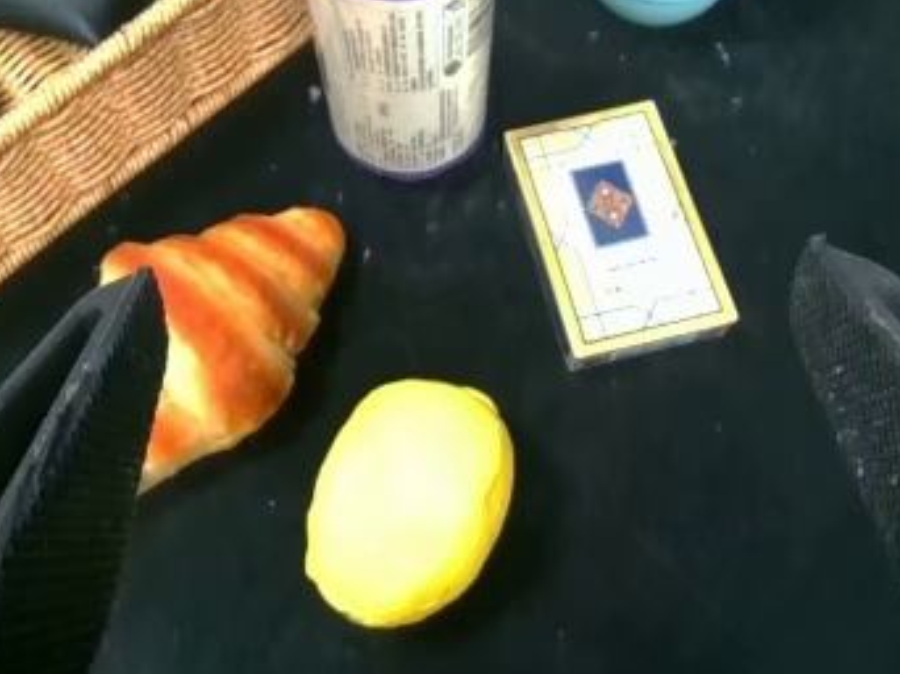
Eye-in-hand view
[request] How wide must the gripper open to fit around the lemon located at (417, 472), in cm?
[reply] 5.6
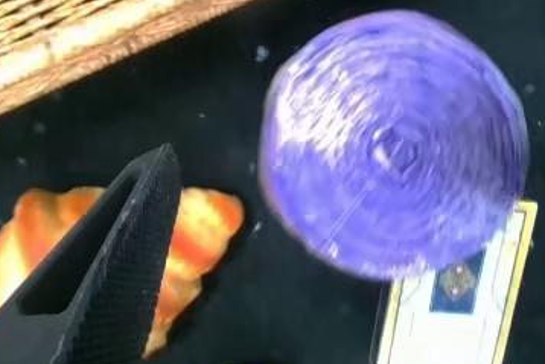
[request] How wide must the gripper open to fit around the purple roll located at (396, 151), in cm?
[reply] 6.4
